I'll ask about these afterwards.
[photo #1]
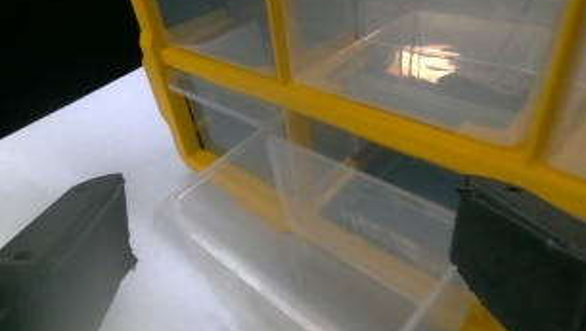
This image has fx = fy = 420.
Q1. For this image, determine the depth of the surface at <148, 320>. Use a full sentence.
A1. Seen from the camera, the surface at <148, 320> lies at a depth of 10.2 inches.

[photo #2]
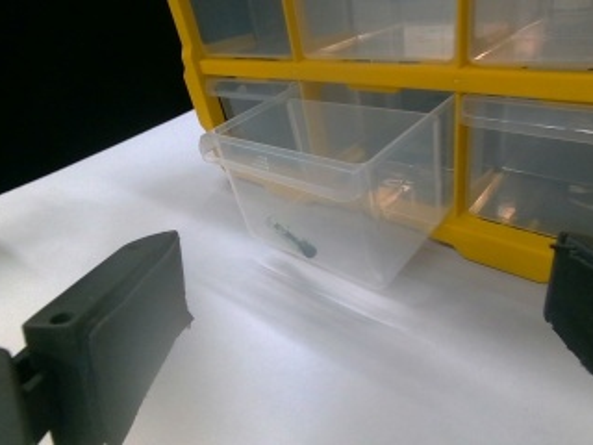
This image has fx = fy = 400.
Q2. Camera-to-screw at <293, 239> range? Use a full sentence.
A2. From the viewpoint of this photo, the screw at <293, 239> is 9.9 inches away.

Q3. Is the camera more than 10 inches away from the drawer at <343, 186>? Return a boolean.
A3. false

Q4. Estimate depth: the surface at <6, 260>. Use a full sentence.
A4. The camera's distance to the surface at <6, 260> comes out to 15.0 inches.

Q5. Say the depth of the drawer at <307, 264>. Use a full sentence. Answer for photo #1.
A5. The distance from the camera to the drawer at <307, 264> is 11.0 inches.

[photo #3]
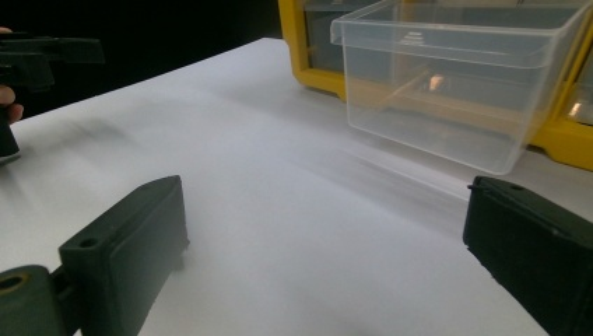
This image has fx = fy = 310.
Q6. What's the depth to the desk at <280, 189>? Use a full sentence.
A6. The estimated depth of the desk at <280, 189> from the camera is 8.9 inches.

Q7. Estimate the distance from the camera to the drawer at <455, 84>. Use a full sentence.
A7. The range from the camera to the drawer at <455, 84> is 6.5 inches.

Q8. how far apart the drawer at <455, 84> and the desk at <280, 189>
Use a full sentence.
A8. A straight line from the drawer at <455, 84> to the desk at <280, 189> would be 5.2 inches long.

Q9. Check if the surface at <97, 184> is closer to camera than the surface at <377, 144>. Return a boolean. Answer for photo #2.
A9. false

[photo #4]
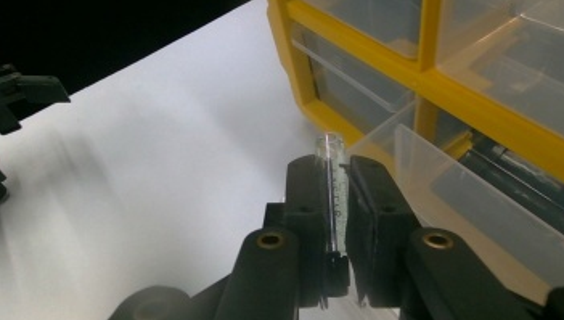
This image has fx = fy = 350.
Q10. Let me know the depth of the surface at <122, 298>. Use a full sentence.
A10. In this image, the depth of the surface at <122, 298> is roughly 10.6 inches.

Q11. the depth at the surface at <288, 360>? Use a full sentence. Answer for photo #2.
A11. By my estimate, the surface at <288, 360> is 8.8 inches from the camera.

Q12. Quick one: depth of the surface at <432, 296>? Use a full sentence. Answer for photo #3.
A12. The camera's distance to the surface at <432, 296> comes out to 5.8 inches.

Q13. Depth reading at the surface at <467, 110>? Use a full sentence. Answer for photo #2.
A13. Relative to the camera, the surface at <467, 110> sits at a depth of 8.3 inches.

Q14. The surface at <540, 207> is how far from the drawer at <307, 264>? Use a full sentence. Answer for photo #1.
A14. distance from the drawer at <307, 264> to the surface at <540, 207> is roughly 8.1 inches

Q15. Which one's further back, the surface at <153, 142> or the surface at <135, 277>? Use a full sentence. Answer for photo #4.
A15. Comparing the surface at <153, 142> with the surface at <135, 277>, the object at greater depth is the surface at <153, 142>.

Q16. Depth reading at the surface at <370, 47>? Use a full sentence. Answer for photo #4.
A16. Looking through the camera, the surface at <370, 47> is about 7.6 inches away.

